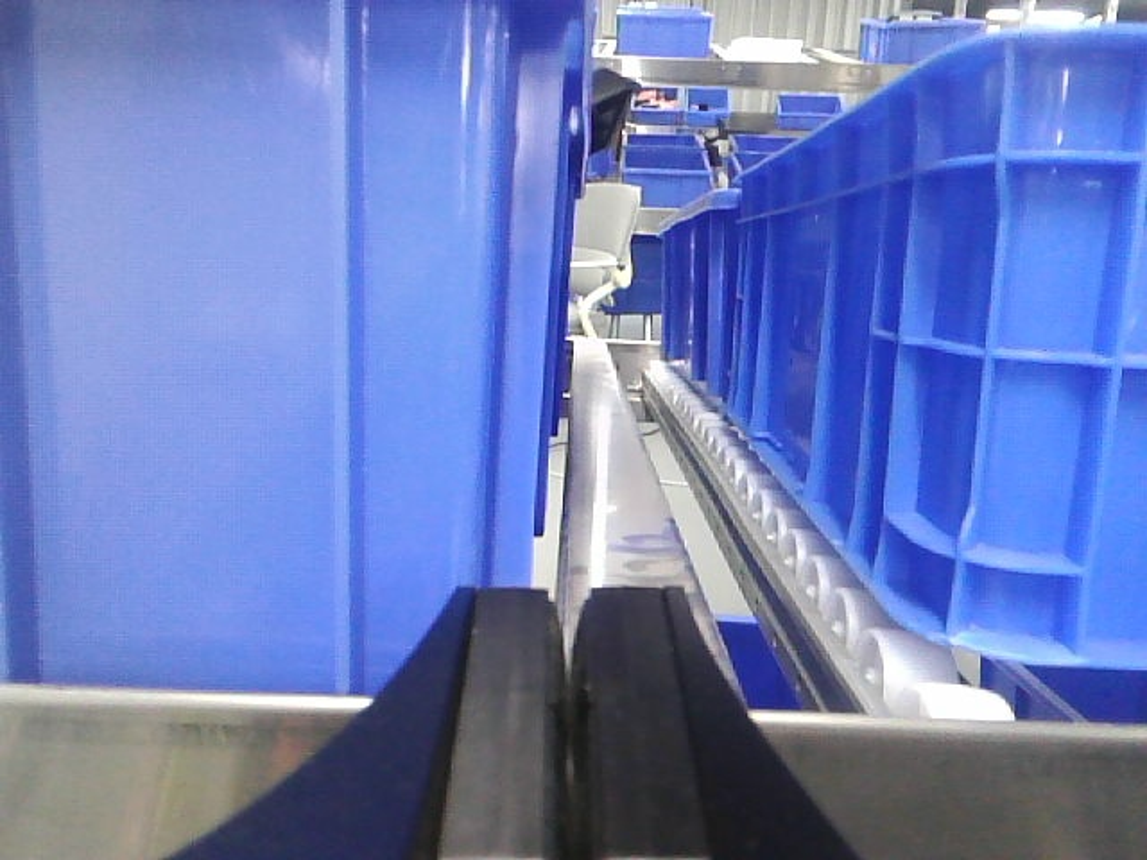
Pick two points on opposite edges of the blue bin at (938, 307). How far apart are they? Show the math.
Physical size ≈ 16.3 cm
Edge pixels: (938, 56), (938, 640)
Size in pixels = 640 − 56 = 584 px
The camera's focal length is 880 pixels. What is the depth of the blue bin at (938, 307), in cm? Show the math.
Distance from the camera = focal length × physical size ÷ size in pixels = 880 × 16.3 ÷ 584 = 24.6 cm
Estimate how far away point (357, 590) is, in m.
0.210
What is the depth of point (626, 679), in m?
0.087
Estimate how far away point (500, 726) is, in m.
0.083
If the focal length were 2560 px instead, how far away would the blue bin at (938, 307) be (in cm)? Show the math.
Distance from the camera = focal length × physical size ÷ size in pixels = 2560 × 16.3 ÷ 584 = 71.5 cm
